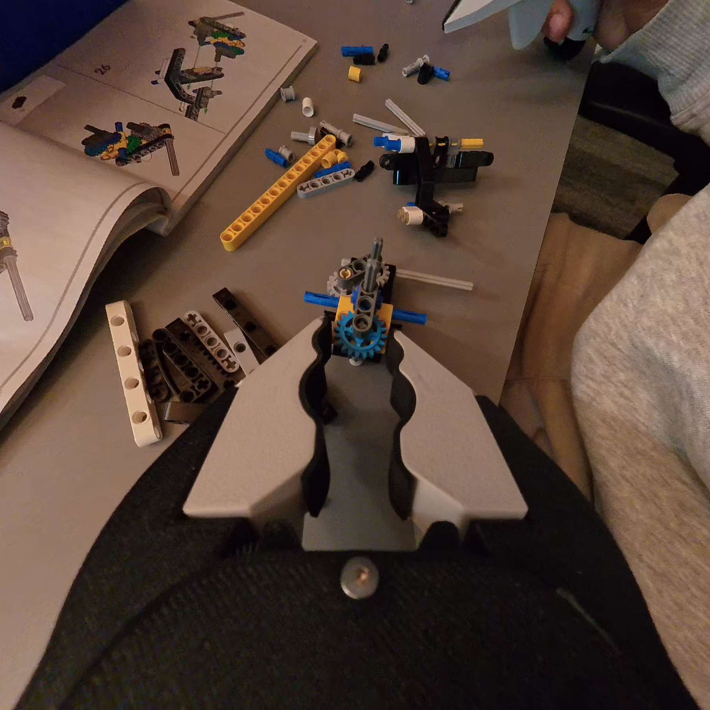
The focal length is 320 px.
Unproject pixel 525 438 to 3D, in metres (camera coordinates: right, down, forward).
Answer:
(0.043, 0.021, 0.078)

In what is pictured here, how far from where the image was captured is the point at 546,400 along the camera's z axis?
0.641 feet

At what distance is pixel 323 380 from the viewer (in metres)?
0.108

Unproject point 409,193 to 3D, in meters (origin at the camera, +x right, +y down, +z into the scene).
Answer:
(0.036, -0.104, 0.208)

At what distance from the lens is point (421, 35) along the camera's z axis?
0.265 meters

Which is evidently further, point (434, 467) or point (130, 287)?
point (130, 287)

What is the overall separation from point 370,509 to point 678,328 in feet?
0.504

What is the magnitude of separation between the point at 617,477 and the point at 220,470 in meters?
0.168

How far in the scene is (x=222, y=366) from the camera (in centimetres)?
15.4

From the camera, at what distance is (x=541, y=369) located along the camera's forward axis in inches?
8.27

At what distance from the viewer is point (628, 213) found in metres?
1.196

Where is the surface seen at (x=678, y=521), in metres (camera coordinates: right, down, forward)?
(0.135, 0.070, 0.128)

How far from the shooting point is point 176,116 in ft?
0.668

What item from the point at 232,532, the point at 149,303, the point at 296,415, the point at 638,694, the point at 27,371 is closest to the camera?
the point at 638,694

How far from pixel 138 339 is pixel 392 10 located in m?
0.332

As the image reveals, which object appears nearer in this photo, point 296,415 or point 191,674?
point 191,674

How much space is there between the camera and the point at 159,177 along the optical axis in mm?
186

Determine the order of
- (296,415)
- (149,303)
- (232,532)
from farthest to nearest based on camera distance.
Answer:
1. (149,303)
2. (296,415)
3. (232,532)

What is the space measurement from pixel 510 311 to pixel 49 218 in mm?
231

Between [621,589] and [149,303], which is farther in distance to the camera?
[149,303]

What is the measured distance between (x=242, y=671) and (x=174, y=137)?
0.250 meters

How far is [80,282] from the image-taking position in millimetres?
145
